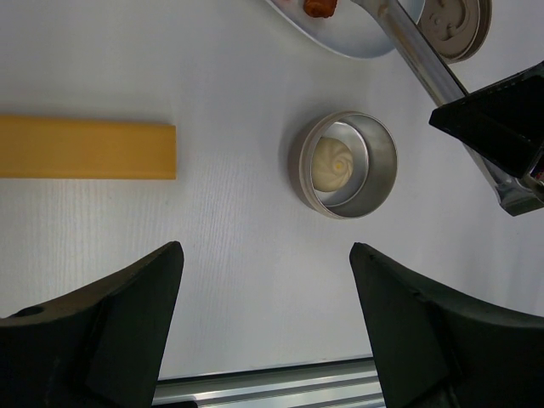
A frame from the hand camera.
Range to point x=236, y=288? 37.7 cm
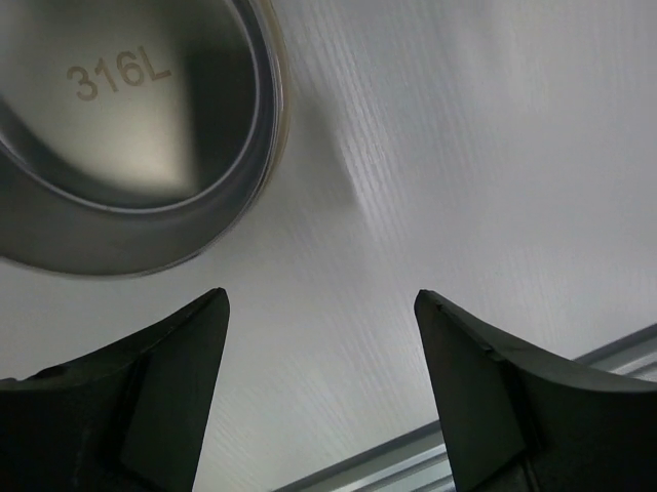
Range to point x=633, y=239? 22.8 cm
